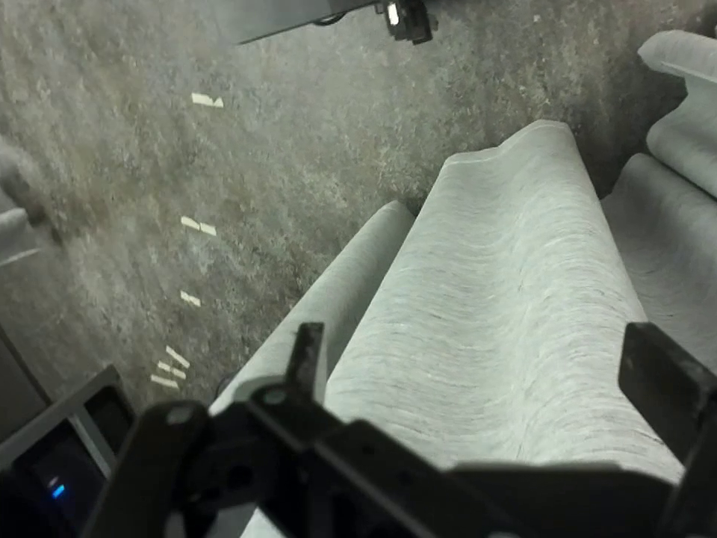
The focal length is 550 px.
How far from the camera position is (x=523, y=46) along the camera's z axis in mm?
1315

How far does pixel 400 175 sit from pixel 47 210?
1.27 metres

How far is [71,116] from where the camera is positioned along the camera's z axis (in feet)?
5.78

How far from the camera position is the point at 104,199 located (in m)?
1.85

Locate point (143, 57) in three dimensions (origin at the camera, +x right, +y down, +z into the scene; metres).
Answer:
(-0.634, -0.622, 1.624)

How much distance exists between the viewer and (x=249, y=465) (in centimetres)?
11.4

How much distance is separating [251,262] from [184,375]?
1.966 feet

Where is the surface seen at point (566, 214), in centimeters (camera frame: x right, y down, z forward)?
(23.5, -6.1, 61.7)

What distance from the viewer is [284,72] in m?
1.52

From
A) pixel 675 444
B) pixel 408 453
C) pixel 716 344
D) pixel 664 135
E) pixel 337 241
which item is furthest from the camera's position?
pixel 337 241

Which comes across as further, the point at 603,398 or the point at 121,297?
the point at 121,297

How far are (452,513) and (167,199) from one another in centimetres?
184.3

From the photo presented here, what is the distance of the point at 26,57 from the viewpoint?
5.643ft

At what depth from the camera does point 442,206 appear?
3.171 feet

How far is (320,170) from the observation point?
1596mm

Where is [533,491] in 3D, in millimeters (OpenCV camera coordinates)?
(29, 37, 90)

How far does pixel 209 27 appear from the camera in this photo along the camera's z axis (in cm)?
153.5

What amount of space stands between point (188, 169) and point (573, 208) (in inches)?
53.58

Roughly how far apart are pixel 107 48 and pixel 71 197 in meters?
0.53

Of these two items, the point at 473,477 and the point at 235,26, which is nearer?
the point at 473,477

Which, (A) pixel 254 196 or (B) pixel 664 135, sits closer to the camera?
(B) pixel 664 135

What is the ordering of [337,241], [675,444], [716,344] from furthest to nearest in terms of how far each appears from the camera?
[337,241] → [716,344] → [675,444]

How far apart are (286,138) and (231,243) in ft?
1.32
